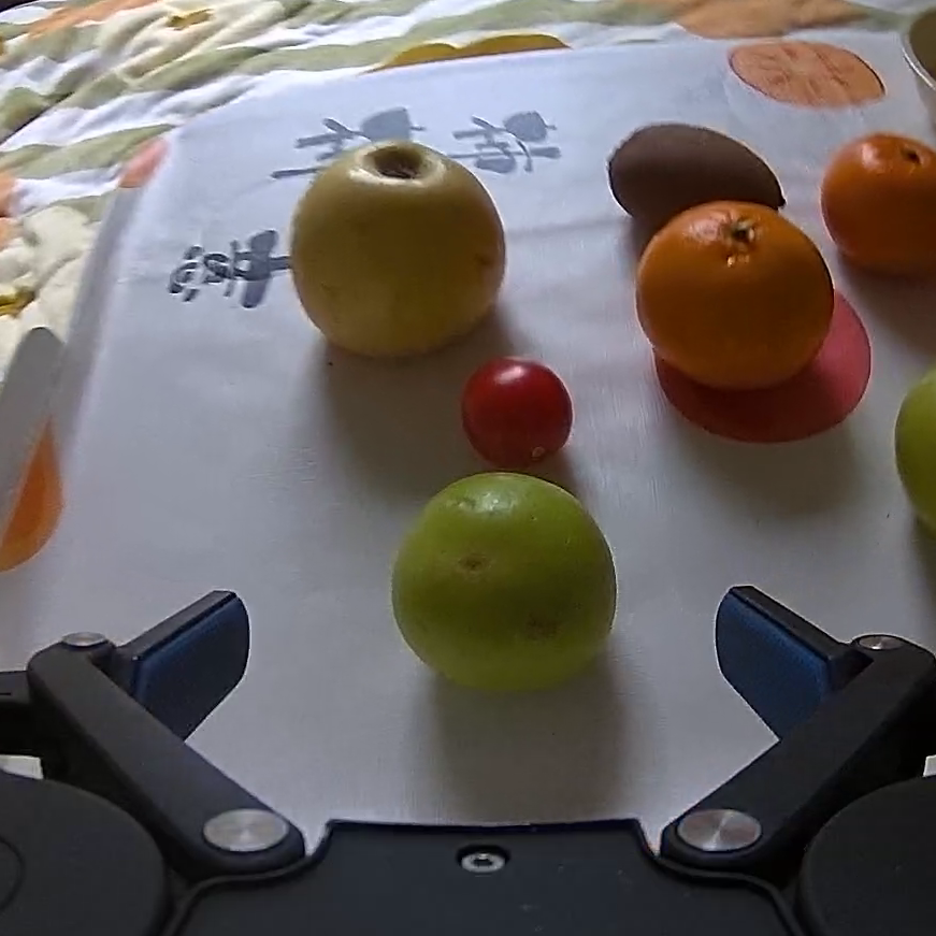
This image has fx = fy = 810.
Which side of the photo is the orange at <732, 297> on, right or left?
right
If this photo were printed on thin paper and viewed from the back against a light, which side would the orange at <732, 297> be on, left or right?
left
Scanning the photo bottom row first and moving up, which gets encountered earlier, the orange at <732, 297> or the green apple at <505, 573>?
the green apple
